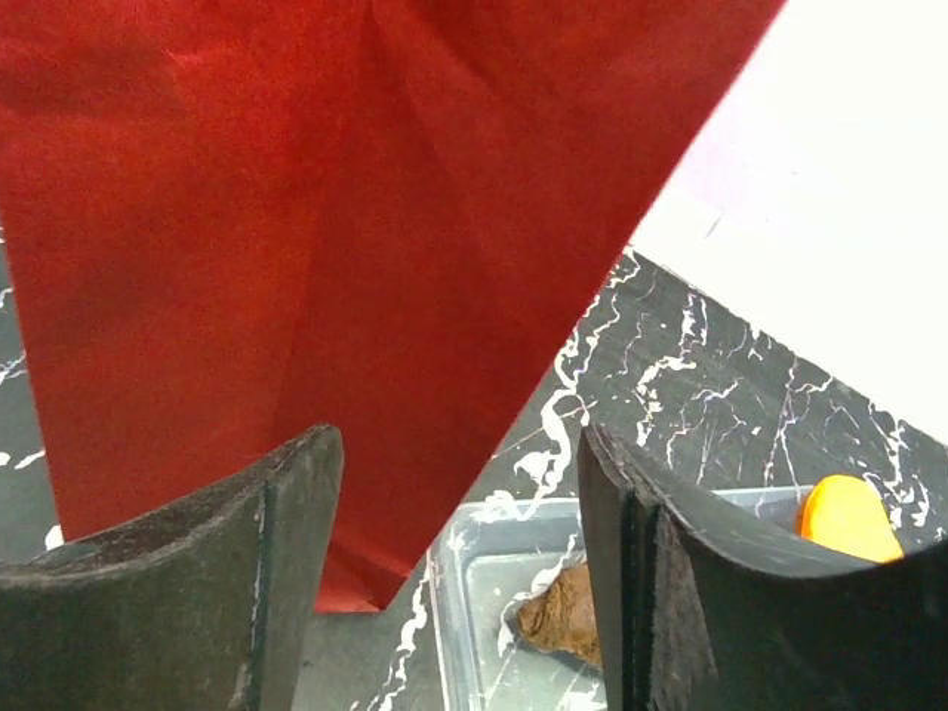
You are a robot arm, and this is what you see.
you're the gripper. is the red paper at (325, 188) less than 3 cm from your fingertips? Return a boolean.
False
